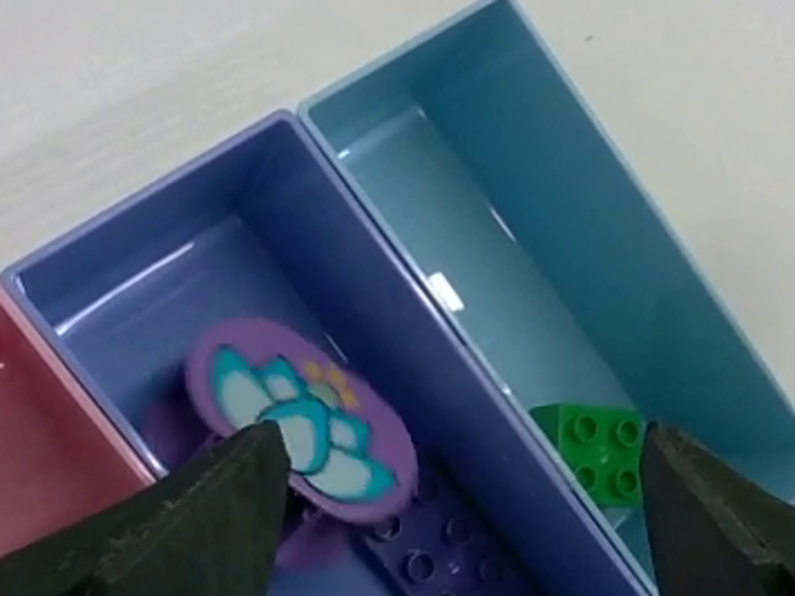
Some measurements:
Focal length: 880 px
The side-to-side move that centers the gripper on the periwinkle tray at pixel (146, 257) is 3.6in to the left.
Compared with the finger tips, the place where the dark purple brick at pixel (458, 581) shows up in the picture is lower.
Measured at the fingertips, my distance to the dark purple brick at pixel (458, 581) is 5.1in.
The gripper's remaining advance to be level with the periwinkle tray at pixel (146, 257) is 3.6in.
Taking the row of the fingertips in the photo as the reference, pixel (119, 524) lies below it.
